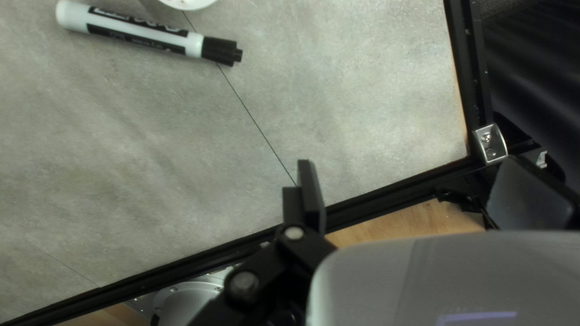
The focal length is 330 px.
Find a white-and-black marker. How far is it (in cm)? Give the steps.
Position in the image: (145, 33)
Edges: (145, 45), (151, 23)
Apparent span = sqrt((151 - 145)^2 + (45 - 23)^2) = 23 px
Physical span: about 1.5 cm
Depth = focal length * physical span / apparent span = 330 * 1.5 / 23 = 21.5 cm
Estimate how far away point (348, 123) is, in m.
0.27
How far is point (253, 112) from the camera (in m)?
0.26
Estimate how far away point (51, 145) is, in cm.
26.9
